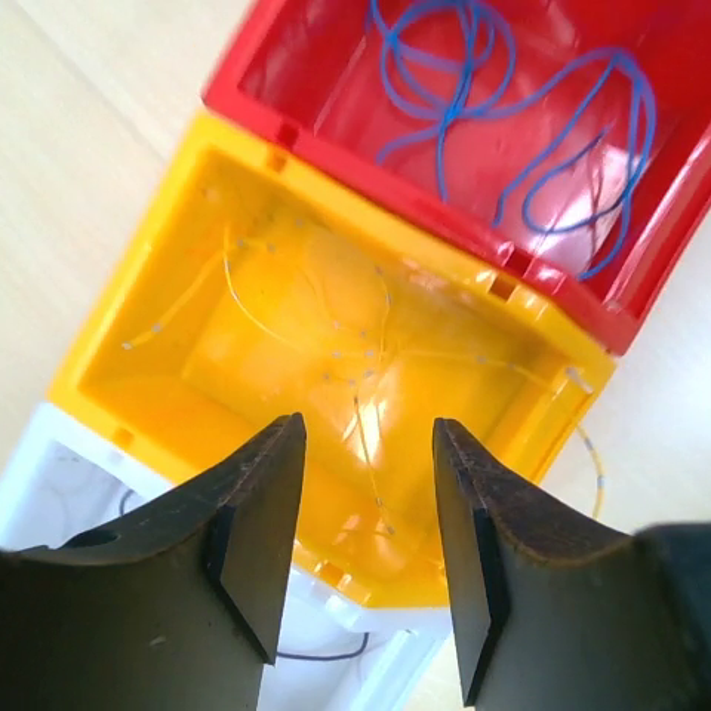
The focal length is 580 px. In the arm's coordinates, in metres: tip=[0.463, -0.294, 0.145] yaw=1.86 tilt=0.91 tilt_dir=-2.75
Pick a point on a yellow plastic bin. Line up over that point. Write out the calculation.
Yellow plastic bin: at (268, 295)
Spot straight below the gripper: (409, 402)
Error right in the picture ≈ -0.066 m
Error up in the picture ≈ 0.050 m
Picture right, in the arm's axes = (cos(yaw), sin(yaw)) = (cos(1.86), sin(1.86)) = (-0.285, 0.958)
Picture up, in the arm's axes = (-sin(yaw), cos(yaw)) = (-0.958, -0.285)
Move = error right × picture right + error up × picture up = -0.066 × (-0.285, 0.958) + 0.050 × (-0.958, -0.285) = (-0.029, -0.077) m
Target = tip + move = (0.463, -0.294) + (-0.029, -0.077) = (0.434, -0.371) m
Length of the move = √((-0.029)² + (-0.077)²) = 0.082 m
Lined up before moving (within 0.02 m)? 0.082 ≥ 0.02, so no
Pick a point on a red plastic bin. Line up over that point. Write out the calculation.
Red plastic bin: at (298, 80)
Spot straight below the gripper: (409, 402)
Error right in the picture ≈ -0.039 m
Error up in the picture ≈ 0.129 m
Picture right, in the arm's axes = (cos(yaw), sin(yaw)) = (cos(1.86), sin(1.86)) = (-0.285, 0.958)
Picture up, in the arm's axes = (-sin(yaw), cos(yaw)) = (-0.958, -0.285)
Move = error right × picture right + error up × picture up = -0.039 × (-0.285, 0.958) + 0.129 × (-0.958, -0.285) = (-0.112, -0.074) m
Target = tip + move = (0.463, -0.294) + (-0.112, -0.074) = (0.351, -0.368) m
Length of the move = √((-0.112)² + (-0.074)²) = 0.134 m
Lined up before moving (within 0.02 m)? 0.134 ≥ 0.02, so no
